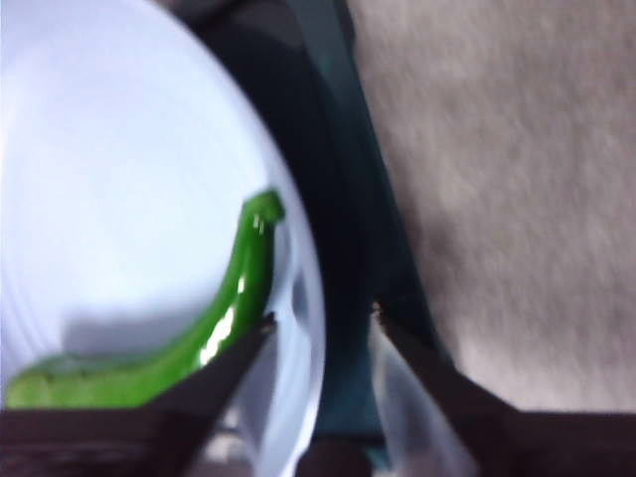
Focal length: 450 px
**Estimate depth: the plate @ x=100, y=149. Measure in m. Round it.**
0.17 m

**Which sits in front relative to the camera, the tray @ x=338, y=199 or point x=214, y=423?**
point x=214, y=423

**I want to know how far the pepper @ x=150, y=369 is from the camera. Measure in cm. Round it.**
15 cm

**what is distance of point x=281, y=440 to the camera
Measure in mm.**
135 mm

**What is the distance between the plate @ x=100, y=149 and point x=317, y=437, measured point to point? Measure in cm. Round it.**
13 cm

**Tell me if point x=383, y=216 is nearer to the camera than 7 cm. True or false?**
false

